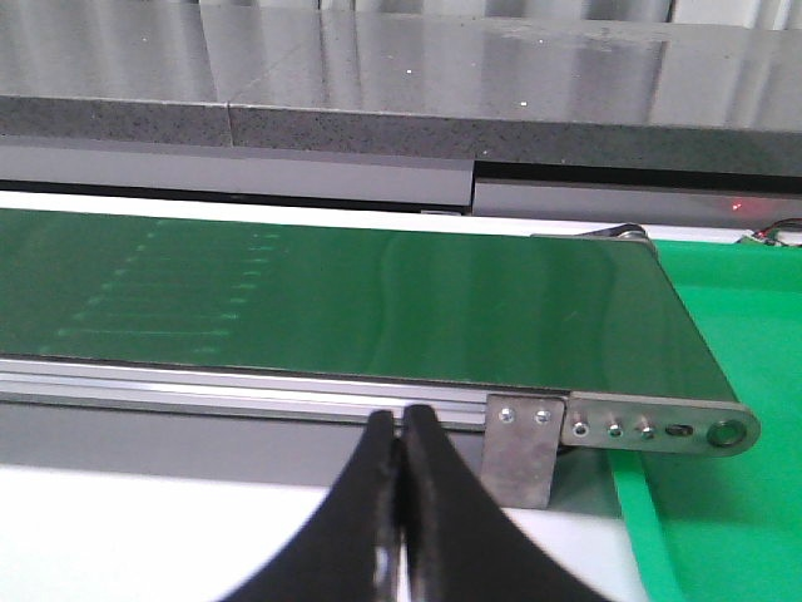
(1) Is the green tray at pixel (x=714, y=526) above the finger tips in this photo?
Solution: No.
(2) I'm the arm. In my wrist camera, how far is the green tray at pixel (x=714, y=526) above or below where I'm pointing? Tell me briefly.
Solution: 13.8 cm down.
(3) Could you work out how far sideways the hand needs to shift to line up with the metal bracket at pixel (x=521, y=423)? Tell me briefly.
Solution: Approximately 5.2 cm to the right.
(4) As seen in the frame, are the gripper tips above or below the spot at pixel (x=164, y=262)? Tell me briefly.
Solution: In the frame, the gripper tips are below the spot at pixel (x=164, y=262).
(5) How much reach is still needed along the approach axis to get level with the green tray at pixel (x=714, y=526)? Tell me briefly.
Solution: About 13.9 cm.
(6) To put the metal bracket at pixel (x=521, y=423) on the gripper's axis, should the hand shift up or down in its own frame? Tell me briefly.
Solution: Go down.
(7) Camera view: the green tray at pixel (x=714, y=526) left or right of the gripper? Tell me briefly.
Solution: For the green tray at pixel (x=714, y=526), it's right.
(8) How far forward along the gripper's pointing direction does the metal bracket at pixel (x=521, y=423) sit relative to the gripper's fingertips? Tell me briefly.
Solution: About 13.9 cm.
